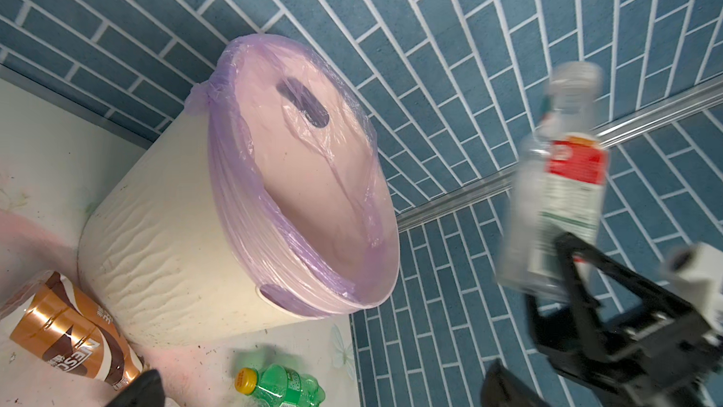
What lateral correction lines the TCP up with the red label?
199 mm right
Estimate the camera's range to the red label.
About 249 mm
